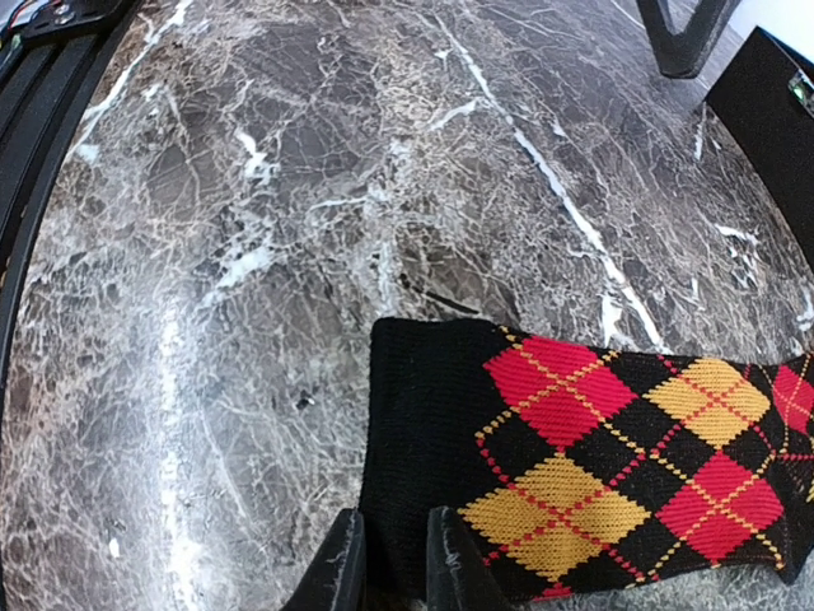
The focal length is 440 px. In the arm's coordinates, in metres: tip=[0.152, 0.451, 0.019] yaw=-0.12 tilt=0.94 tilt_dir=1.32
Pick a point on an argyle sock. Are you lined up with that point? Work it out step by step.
Argyle sock: at (598, 467)
Where the gripper would land if lowered vertically: (390, 526)
Error right in the picture ≈ 0.059 m
Error up in the picture ≈ 0.013 m
Picture right, in the arm's axes = (cos(yaw), sin(yaw)) = (cos(-0.12), sin(-0.12)) = (0.993, -0.120)
Picture up, in the arm's axes = (-sin(yaw), cos(yaw)) = (0.120, 0.993)
Move = error right * picture right + error up * picture up = 0.059 * (0.993, -0.120) + 0.013 * (0.120, 0.993) = (0.060, 0.006) m
Goal = tip + move = (0.152, 0.451) + (0.060, 0.006) = (0.212, 0.457) m
Distance to move = sqrt(0.060^2 + 0.006^2) = 0.060 m
Lined up (within 0.02 m)? 0.060 >= 0.02, so no
